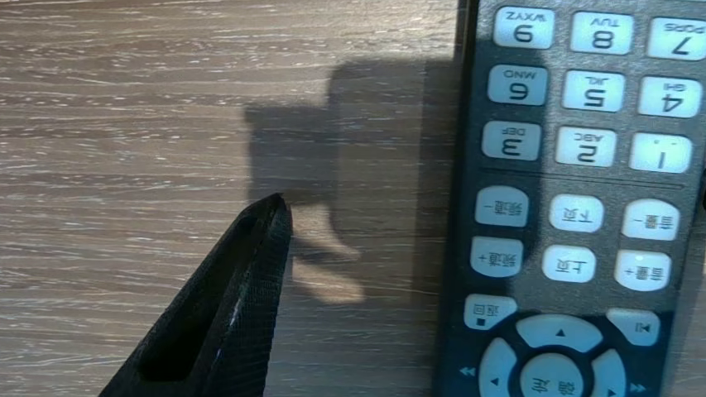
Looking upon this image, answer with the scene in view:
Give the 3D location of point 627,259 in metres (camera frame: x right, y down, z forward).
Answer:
(0.057, 0.013, 0.105)

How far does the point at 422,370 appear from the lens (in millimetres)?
133

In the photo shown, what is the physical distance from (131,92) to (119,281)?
1.82 inches

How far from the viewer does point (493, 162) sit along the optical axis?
4.18 inches

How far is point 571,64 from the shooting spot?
0.328ft

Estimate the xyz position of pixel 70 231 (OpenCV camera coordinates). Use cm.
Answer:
(-6.8, 0.8, 13.4)

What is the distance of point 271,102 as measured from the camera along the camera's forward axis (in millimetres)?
124

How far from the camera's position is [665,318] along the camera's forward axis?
0.105 m

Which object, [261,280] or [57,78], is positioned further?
[57,78]

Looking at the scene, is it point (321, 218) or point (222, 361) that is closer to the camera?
point (222, 361)

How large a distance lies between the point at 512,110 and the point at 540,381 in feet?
0.193

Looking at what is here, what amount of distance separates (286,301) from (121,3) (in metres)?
0.080

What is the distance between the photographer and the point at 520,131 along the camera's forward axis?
104mm

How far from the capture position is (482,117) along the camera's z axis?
10.5 cm

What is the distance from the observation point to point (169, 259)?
0.437 ft

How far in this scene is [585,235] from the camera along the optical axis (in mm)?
105

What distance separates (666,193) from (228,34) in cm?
10.1

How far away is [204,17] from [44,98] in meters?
0.044

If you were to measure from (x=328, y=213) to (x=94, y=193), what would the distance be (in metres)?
0.056

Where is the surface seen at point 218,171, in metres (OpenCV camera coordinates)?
(-0.031, -0.006, 0.128)

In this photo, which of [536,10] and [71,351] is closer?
[536,10]
